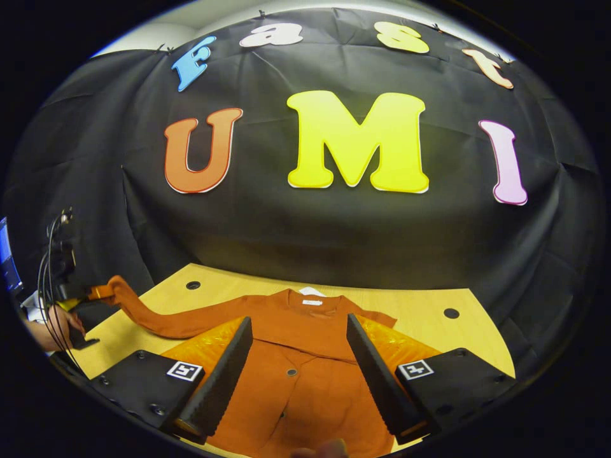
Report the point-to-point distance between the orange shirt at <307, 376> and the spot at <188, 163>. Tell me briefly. The orange shirt at <307, 376> and the spot at <188, 163> sit about 73.7 cm from each other.
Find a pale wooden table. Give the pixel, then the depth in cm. <440, 299>, 52.7 cm
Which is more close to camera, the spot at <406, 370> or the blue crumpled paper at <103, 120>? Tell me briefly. This image doesn't seem to have a blue crumpled paper in it.
